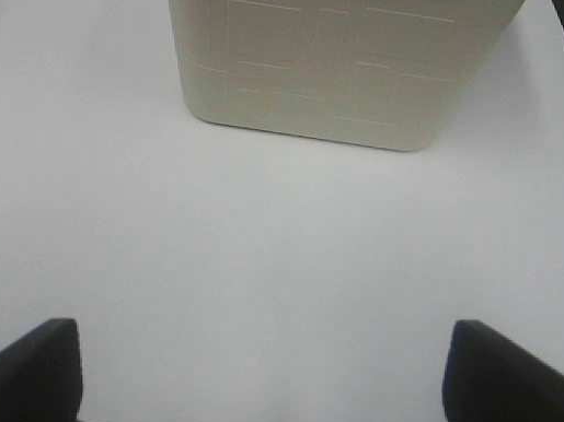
The move that takes the tool tip to the beige basket located at (347, 57), in its own frame, is two inches to the right, two inches up and eleven inches forward.
